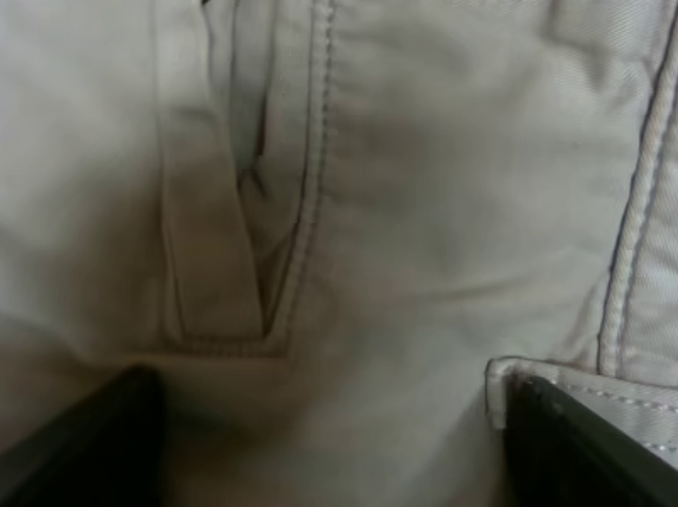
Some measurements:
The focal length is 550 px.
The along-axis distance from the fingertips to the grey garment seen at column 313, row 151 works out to 1.9 centimetres.
